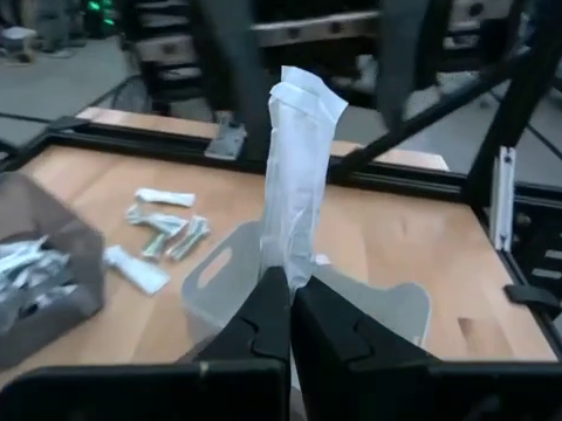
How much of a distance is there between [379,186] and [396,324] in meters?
0.307

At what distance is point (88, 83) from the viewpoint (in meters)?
3.280

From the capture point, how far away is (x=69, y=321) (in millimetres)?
344

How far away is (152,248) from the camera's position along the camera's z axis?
0.454 m

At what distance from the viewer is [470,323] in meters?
0.434

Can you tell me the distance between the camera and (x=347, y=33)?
0.596 feet

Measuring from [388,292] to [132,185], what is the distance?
402mm

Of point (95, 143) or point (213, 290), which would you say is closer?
point (213, 290)

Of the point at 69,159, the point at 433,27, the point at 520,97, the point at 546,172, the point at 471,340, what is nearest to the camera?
the point at 433,27

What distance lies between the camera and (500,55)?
0.190 m

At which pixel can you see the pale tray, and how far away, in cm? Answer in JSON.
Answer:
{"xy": [386, 306], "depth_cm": 37.9}

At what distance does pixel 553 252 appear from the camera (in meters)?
0.664

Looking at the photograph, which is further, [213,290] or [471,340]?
[471,340]

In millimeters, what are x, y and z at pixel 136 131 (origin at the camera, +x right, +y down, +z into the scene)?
(-267, -146, 679)

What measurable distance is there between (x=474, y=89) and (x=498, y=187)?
0.149 metres

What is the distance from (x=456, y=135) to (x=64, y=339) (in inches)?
117.40

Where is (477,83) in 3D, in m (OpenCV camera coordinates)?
(0.265, -0.173, 0.538)

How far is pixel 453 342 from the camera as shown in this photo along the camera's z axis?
41.0cm
